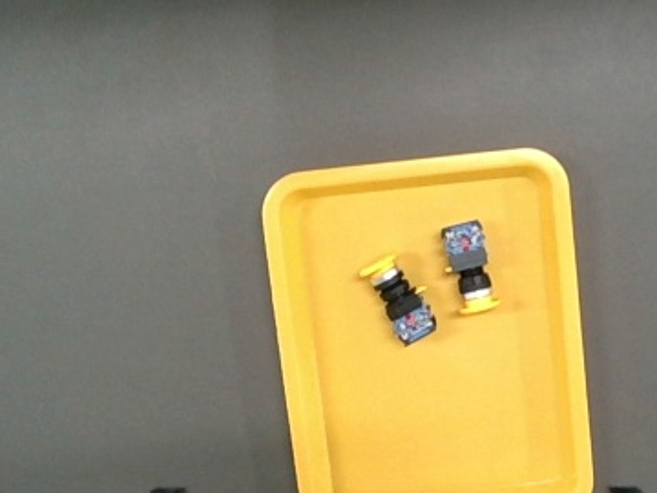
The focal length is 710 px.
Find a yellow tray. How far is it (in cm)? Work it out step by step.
Position in the image: (455, 430)
Endpoints: (281, 361), (579, 330)
Size in pixels = sqrt((579 - 281)^2 + (361 - 330)^2) = 300 px
Actual size ≈ 26.5 cm
Distance = focal length * actual size / size in pixels = 710 * 26.5 / 300 = 62.7 cm
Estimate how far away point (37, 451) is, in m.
0.674
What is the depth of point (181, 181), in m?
0.643
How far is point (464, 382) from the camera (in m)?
0.652
